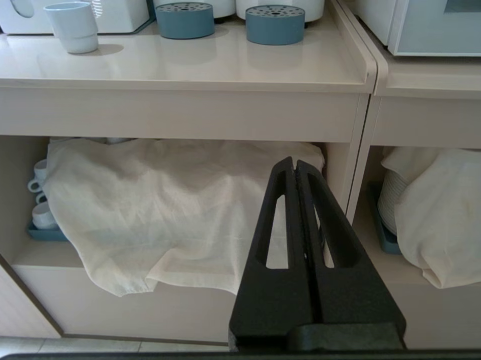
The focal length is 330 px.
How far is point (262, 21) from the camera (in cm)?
61.3
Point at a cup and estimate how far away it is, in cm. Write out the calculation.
Pixel: (71, 16)
Edge pixels: (53, 33), (95, 21)
Apparent size = √((95 − 53)² + (33 − 21)²) = 44 px
Physical size ≈ 7.3 cm
Depth = focal length × physical size / apparent size = 330 × 7.3 / 44 = 54.8 cm
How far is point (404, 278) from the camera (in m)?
0.796
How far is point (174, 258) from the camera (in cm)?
82.0
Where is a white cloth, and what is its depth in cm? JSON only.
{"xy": [156, 200], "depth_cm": 78.0}
